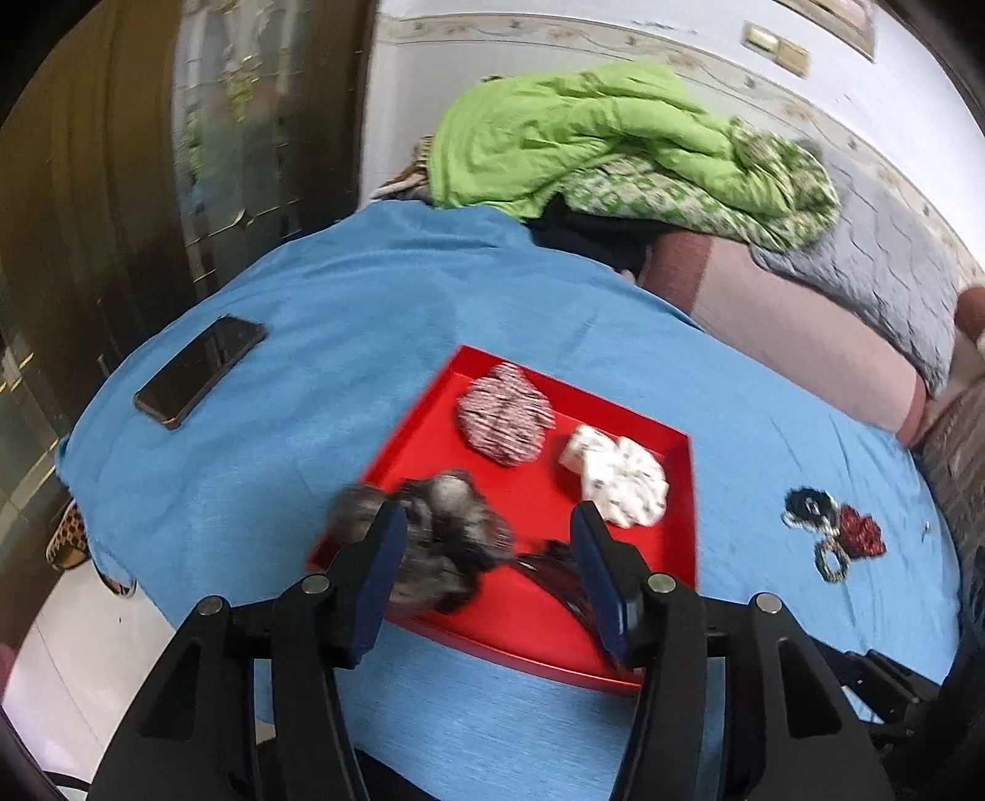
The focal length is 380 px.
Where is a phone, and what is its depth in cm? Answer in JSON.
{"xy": [201, 369], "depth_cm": 29.3}
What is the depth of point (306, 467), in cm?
25.7
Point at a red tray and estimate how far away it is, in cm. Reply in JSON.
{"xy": [554, 631], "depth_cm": 20.7}
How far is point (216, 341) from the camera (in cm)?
32.3
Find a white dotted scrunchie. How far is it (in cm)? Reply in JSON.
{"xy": [615, 481], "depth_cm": 26.8}
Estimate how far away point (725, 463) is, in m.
0.350
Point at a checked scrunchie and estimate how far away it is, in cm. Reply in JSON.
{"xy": [505, 419], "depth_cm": 28.9}
